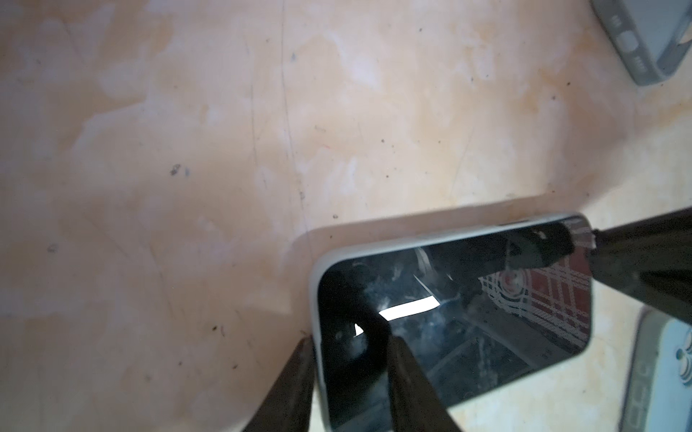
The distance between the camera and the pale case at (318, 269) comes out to 89 mm.
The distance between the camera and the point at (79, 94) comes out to 76 mm.
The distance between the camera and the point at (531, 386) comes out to 134 mm.
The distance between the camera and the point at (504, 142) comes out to 123 mm.
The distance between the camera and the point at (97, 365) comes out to 79 mm.
